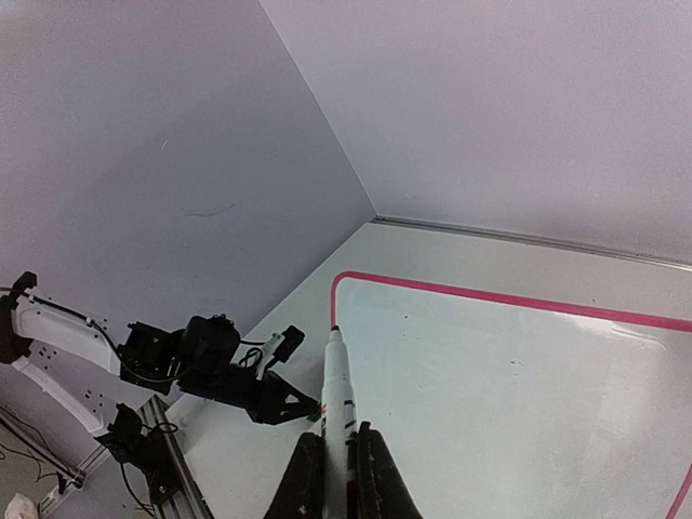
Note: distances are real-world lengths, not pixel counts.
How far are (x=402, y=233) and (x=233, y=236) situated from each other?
0.399 metres

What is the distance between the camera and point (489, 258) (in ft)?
2.158

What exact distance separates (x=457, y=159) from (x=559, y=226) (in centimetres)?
23.7

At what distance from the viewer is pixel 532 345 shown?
22.9 centimetres

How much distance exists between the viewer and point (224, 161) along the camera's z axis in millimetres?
798

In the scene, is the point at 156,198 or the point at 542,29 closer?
the point at 542,29

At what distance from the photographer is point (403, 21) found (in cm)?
55.0

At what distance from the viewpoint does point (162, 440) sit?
0.645 m

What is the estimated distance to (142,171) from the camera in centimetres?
69.1

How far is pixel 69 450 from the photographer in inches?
25.63

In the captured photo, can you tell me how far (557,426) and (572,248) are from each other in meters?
0.466

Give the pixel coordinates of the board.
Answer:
(519,378)

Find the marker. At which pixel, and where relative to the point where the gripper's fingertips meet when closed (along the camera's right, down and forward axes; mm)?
(337, 395), offset (-2, -12, 10)

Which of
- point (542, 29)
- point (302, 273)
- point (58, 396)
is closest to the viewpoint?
point (542, 29)

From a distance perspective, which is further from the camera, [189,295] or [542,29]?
[189,295]

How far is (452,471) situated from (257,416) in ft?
0.955

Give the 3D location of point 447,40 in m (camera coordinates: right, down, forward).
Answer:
(0.178, -0.360, 0.521)

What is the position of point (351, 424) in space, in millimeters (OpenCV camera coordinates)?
(4, 44, 93)

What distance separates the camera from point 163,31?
64.9 cm
